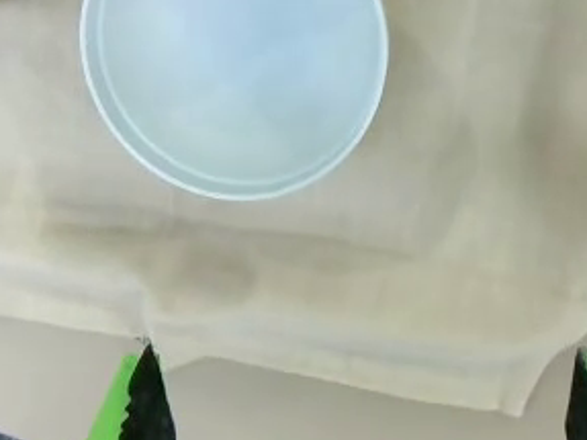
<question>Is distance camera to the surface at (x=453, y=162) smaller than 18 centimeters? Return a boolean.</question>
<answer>false</answer>
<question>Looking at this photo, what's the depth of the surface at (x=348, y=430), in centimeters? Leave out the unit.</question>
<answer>38.7</answer>
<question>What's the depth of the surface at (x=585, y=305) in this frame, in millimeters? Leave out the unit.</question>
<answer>295</answer>
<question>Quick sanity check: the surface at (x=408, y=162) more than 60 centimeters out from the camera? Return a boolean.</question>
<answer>false</answer>
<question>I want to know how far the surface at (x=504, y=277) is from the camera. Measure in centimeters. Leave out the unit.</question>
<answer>30.9</answer>
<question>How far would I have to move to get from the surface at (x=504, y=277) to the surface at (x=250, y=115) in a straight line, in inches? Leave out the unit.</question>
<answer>5.1</answer>
